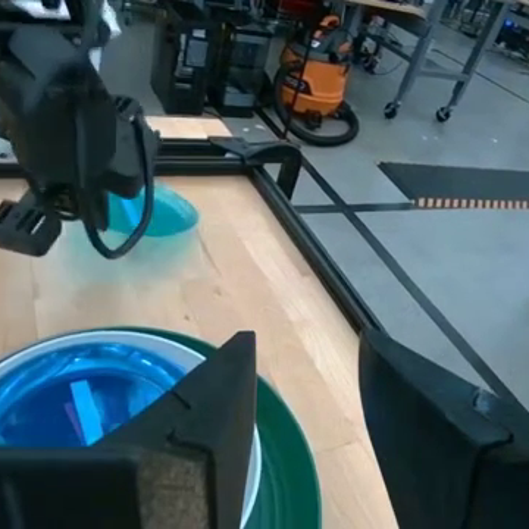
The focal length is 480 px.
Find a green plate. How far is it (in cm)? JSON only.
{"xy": [288, 507], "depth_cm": 30.3}
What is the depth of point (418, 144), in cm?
350.3
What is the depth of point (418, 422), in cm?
7.4
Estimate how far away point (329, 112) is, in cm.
337.8
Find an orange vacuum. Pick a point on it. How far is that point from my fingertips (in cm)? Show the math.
Where the fingertips would meet: pixel (306, 350), depth ≈ 10.9 cm
Orange vacuum: pixel (310, 78), depth ≈ 315.5 cm
Ahead = object depth − fingertip depth = 315.5 − 10.9 = 304.6 cm
Right of the fingertips ≈ 32.4 cm
Down from the fingertips ≈ -128.3 cm
Distance = √(ahead² + right² + down²) = √(304.6² + 32.4² + (-128.3)²) = 332.1 cm
